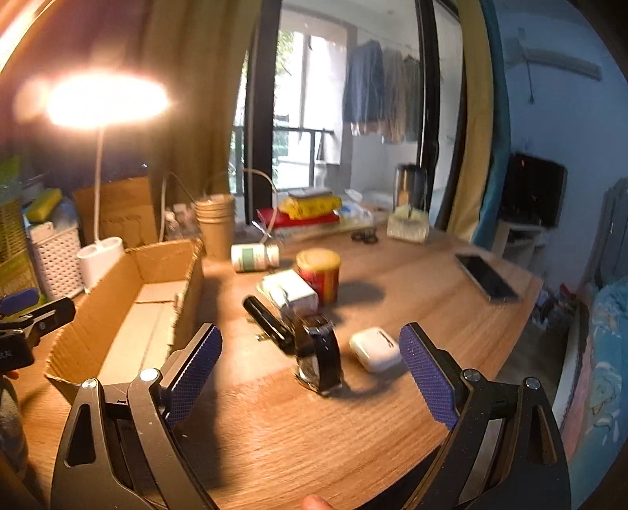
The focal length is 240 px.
direction to move the wristwatch to reach the phone, left or right: right
In the image, the white packet is, relative to the phone, on the left.
The displacement taking the white packet located at (289, 294) to the white bottle located at (254, 257), expressed in the camera's left/right, up/down and forward/back, is 0.065 m left, 0.041 m up and 0.114 m forward.
toward the wristwatch, the camera-relative depth direction for the white packet: closer
The wristwatch is the target; the vertical direction the phone needs to travel in the image is down.
Which way the white earbud case located at (375, 350) moves to reach the white bottle, left or right in the image: left.
